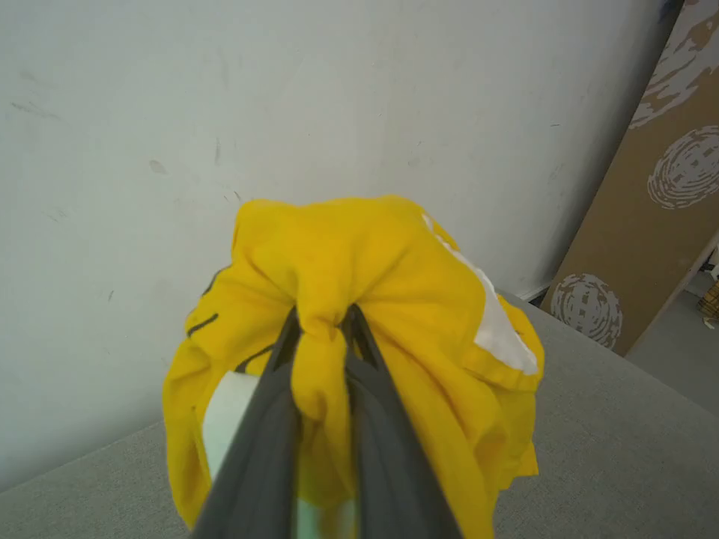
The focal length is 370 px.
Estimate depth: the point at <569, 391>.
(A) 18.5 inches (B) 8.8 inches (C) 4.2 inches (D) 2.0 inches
(A)
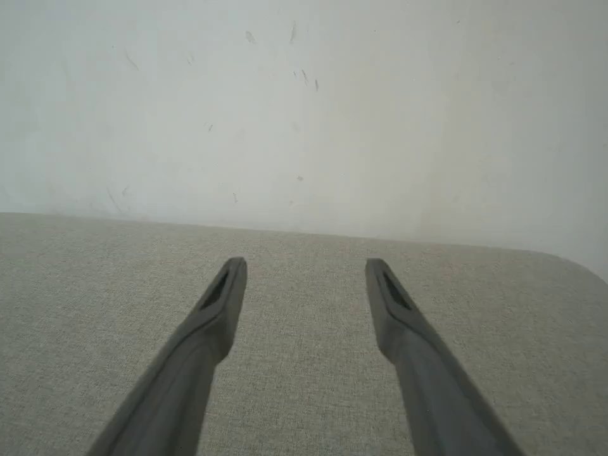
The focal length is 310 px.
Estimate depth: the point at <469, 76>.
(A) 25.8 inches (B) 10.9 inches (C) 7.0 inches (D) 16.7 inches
(D)
